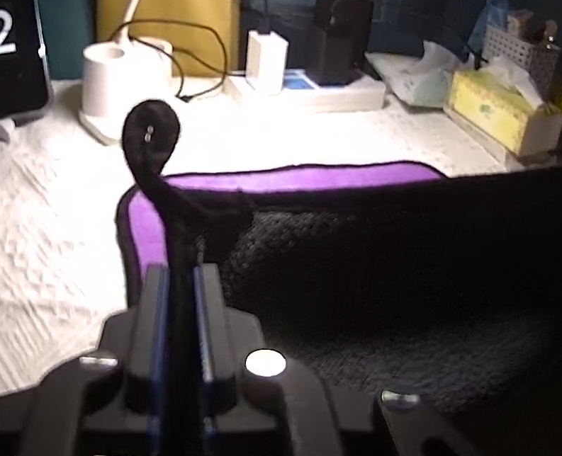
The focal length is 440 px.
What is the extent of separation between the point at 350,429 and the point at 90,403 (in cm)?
4.6

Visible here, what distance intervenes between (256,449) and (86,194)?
0.917ft

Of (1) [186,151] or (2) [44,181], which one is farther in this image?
(1) [186,151]

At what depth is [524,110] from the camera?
0.40 m

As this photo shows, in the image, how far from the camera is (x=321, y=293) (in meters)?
0.15

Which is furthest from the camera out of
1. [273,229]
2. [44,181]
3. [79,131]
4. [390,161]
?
[390,161]

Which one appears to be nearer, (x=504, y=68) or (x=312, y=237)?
(x=312, y=237)

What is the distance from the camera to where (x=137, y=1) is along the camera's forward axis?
355 mm

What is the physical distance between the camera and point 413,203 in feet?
0.54

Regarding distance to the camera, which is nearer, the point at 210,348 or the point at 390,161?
the point at 210,348

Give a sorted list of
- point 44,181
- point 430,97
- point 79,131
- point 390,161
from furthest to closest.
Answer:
point 430,97, point 390,161, point 79,131, point 44,181

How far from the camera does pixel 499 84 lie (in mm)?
445

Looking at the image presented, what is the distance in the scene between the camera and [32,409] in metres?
0.06

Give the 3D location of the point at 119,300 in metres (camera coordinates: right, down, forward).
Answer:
(-0.091, 0.044, 0.237)

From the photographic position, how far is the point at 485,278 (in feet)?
0.57

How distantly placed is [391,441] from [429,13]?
248.8cm

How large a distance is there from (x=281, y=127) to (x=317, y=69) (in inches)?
3.87

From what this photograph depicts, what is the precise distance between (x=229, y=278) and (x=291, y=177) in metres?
0.24

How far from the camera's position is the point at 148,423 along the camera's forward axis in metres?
0.07

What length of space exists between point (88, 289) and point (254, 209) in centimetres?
14.5

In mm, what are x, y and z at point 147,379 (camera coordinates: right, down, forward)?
(-23, 28, 72)

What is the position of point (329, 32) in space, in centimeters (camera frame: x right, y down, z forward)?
(6.0, -20.9, 44.3)

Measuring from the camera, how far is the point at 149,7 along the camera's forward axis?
1.292 feet
